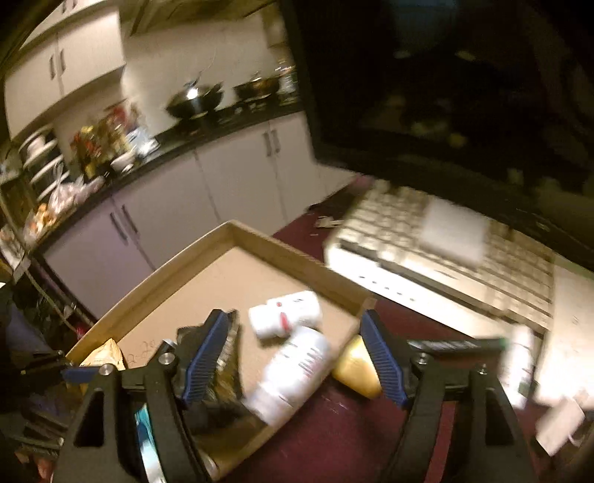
Determine the additional camera distance of the point at (364, 151) over the point at (222, 338).
A: 291 millimeters
B: 180 millimeters
C: 112 millimeters
Answer: B
Give me the range from the camera to the point at (369, 116).
A: 140 millimeters
B: 238 millimeters
Answer: B
Depth estimate for the point at (460, 125), please.
A: 612 millimeters
B: 168 millimeters
C: 321 millimeters
Answer: B
What is the Euclidean distance between the point at (369, 116) and the point at (460, 125)?
A: 24 millimeters
B: 114 millimeters
C: 249 millimeters
D: 52 millimeters
Answer: B
what's the real distance the point at (126, 274) to the point at (364, 151)
A: 369 millimeters
B: 225 millimeters
C: 605 millimeters
D: 991 millimeters
Answer: D
Any idea how far the point at (222, 338) is from the point at (297, 142)?
A: 5870 millimeters
B: 2717 millimeters
C: 1258 millimeters
D: 12682 millimeters
Answer: C
